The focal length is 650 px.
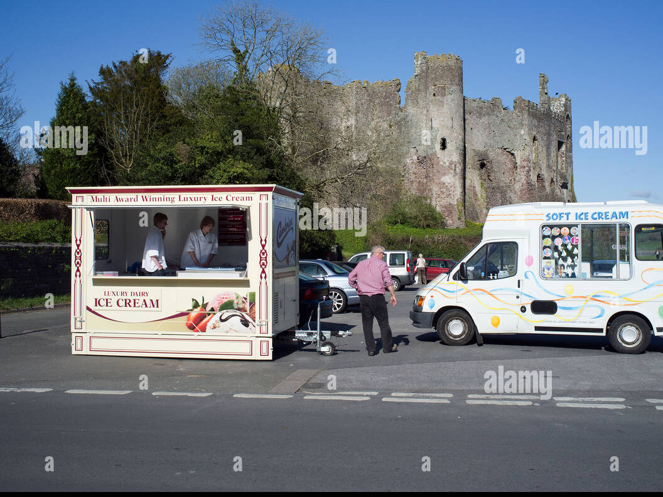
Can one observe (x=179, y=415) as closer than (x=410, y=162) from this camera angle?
Yes

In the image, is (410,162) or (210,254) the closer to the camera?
(210,254)

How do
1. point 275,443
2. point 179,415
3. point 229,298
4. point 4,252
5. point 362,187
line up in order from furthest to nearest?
point 362,187, point 4,252, point 229,298, point 179,415, point 275,443

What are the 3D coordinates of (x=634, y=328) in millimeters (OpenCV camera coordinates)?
(5466, 1444, 11714)

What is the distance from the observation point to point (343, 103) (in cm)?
5686

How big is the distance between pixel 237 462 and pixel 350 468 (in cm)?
99

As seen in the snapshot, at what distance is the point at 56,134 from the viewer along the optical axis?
36.4 metres

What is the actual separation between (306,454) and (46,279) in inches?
752

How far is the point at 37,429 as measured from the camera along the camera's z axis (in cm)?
683

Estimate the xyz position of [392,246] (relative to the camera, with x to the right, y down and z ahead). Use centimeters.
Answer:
(437, -11, 4637)

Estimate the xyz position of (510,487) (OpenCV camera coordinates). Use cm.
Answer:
(141, 189, 513)

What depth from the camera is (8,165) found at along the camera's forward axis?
3216cm

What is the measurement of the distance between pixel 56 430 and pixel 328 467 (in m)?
3.08

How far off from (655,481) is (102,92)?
49.9 meters

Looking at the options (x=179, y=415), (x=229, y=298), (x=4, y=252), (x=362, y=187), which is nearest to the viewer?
(x=179, y=415)

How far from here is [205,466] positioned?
5621 mm

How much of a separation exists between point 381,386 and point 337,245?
109 ft

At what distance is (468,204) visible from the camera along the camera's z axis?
5973 centimetres

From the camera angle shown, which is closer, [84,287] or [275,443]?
[275,443]

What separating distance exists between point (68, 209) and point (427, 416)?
2806cm

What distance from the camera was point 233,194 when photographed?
1112 centimetres

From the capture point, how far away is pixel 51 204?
30.1 metres

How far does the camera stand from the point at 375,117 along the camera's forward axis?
56853mm
